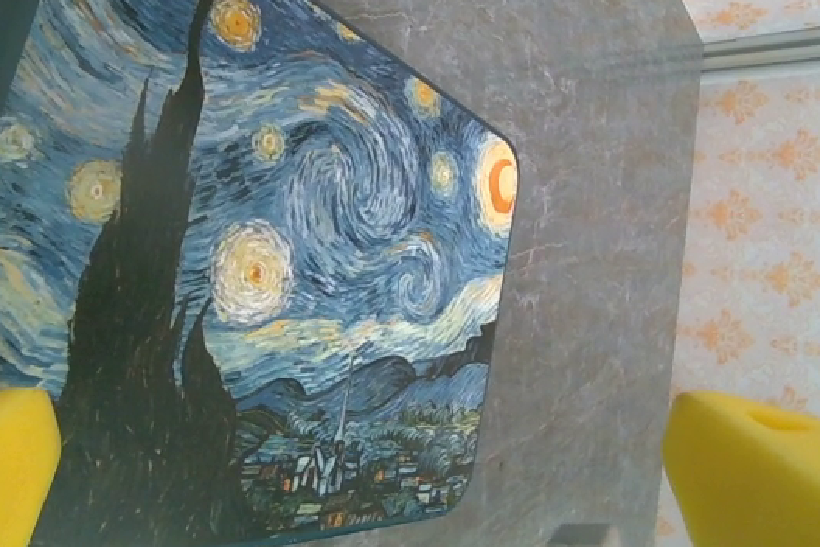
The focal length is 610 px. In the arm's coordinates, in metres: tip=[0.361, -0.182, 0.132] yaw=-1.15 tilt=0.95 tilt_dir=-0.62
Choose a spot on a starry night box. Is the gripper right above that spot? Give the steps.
Starry night box: at (281, 238)
Where the gripper would land: (187, 363)
Gap right in the picture ≈ 0.025 m
Gap up in the picture ≈ 0.023 m
Picture right, in the arm's axes = (cos(yaw), sin(yaw)) = (cos(-1.15), sin(-1.15)) = (0.408, -0.913)
Picture up, in the arm's axes = (-sin(yaw), cos(yaw)) = (0.913, 0.408)
Move = gap right · picture right + gap up · picture up = 0.025 · (0.408, -0.913) + 0.023 · (0.913, 0.408) = (0.031, -0.013) m
Target = tip + move = (0.361, -0.182) + (0.031, -0.013) = (0.392, -0.195) m
Length of the move = √(0.031² + (-0.013)²) = 0.034 m
Lined up (within 0.02 m)? 0.034 ≥ 0.02, so no
